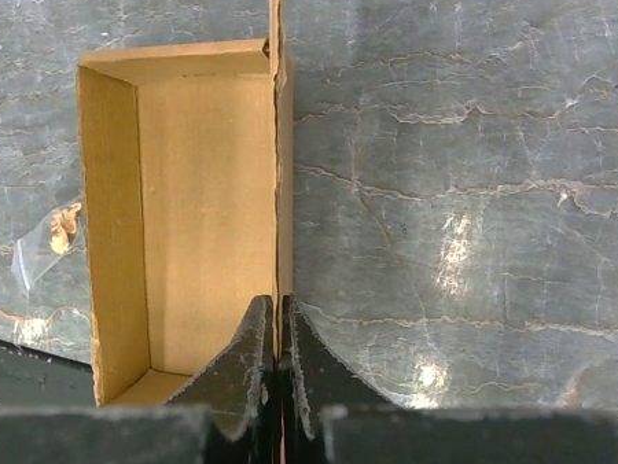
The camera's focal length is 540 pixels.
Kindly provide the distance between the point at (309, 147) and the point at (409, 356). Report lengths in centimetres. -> about 12.5cm
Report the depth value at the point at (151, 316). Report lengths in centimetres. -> about 30.6cm
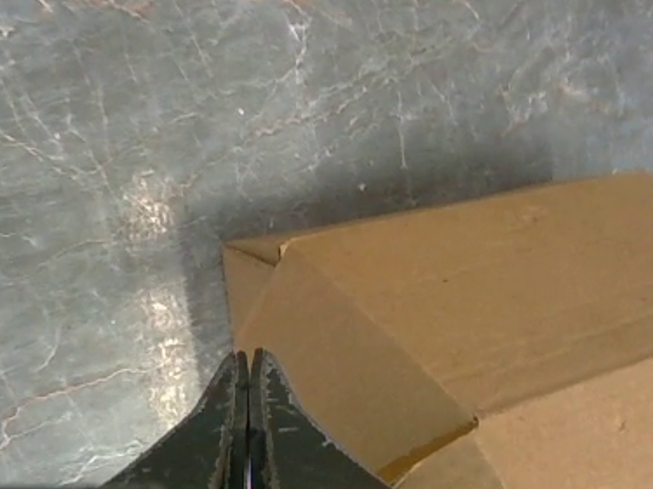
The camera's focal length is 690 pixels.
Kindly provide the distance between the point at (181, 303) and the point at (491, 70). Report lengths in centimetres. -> about 17.5cm
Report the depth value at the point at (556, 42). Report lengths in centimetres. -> about 33.7cm
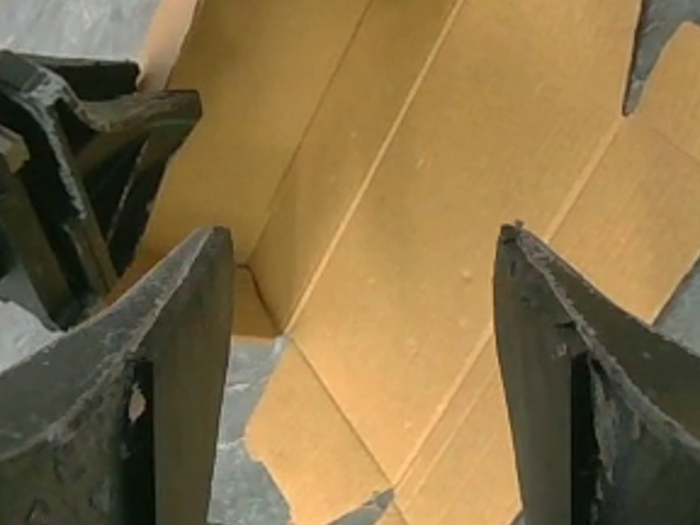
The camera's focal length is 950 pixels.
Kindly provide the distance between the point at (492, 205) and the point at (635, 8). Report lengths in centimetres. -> about 8.8cm
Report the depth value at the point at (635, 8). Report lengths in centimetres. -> about 29.6cm
